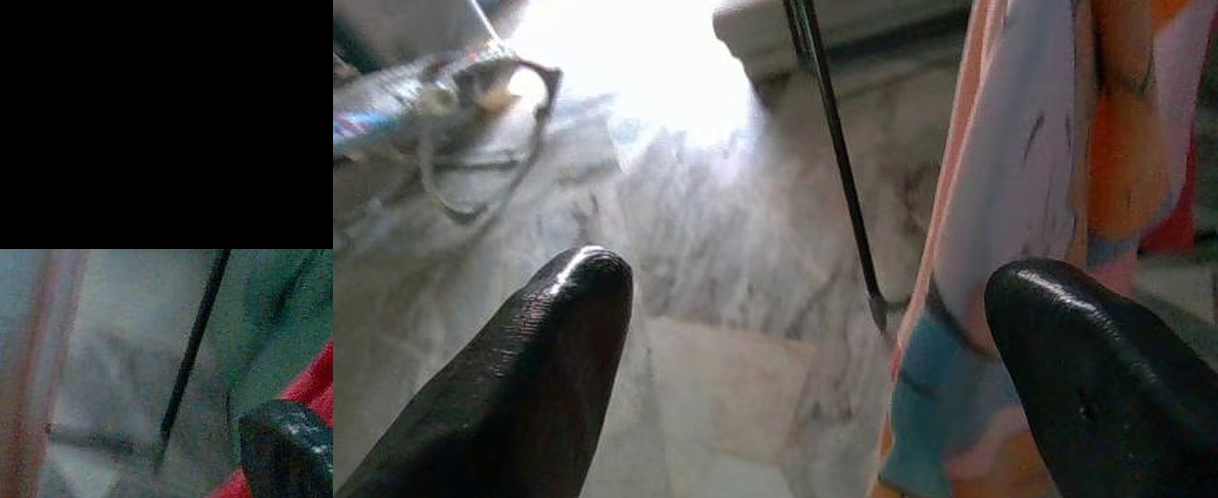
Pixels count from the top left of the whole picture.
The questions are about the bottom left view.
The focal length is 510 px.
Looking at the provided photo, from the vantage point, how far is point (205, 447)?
91.1 cm

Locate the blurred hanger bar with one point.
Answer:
[18,343]

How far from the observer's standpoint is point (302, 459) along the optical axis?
8.1 centimetres

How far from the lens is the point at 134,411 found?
0.911 metres

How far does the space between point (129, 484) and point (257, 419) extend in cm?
75.1

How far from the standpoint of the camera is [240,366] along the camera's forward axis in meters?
0.890

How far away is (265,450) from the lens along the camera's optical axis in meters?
0.093

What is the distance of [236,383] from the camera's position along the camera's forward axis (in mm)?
914

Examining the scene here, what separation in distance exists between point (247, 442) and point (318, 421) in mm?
16

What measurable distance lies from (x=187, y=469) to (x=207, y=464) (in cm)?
3.7

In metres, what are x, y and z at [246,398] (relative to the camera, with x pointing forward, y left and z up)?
(0.880, -0.129, -0.042)

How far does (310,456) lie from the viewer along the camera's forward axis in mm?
79

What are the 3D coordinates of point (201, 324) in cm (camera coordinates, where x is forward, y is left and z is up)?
(70.5, -4.5, 6.6)

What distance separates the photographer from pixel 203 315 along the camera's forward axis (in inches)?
27.52
